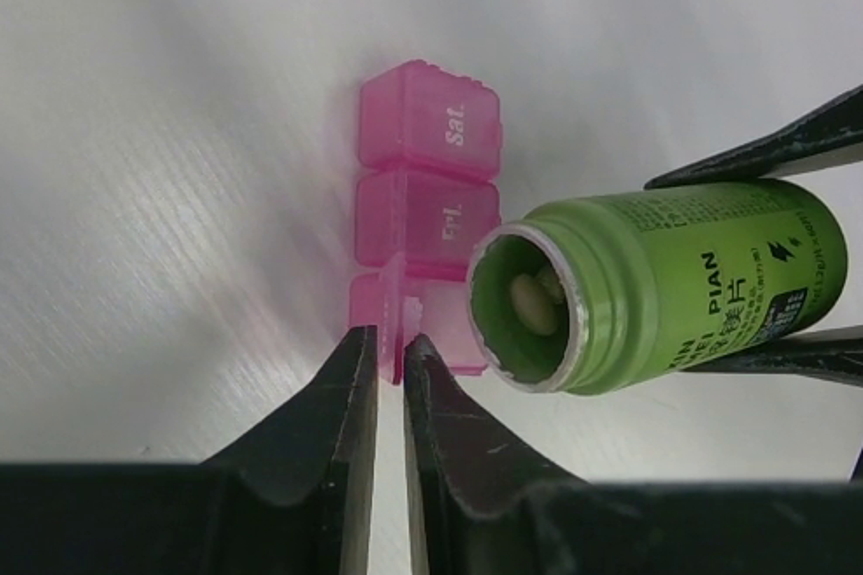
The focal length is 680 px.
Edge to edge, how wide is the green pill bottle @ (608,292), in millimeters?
about 44 mm
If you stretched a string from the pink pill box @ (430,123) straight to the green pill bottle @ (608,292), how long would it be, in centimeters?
about 6.8 cm
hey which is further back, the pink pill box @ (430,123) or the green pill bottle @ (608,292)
the pink pill box
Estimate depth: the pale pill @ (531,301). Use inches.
about 6.7 in
